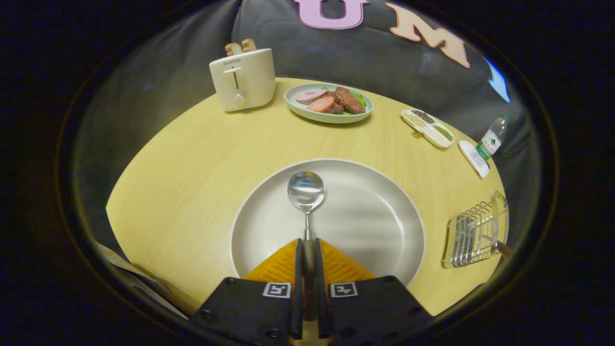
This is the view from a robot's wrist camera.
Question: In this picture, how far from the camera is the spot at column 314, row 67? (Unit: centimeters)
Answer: approx. 48.6 cm

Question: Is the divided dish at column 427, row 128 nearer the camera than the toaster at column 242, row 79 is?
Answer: no

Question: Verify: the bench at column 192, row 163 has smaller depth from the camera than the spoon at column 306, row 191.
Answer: no

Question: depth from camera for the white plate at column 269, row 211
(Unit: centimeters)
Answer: approx. 17.5 cm

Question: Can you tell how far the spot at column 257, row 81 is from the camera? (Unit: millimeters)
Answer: approx. 260 mm

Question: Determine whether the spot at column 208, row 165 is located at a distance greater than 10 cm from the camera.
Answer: yes

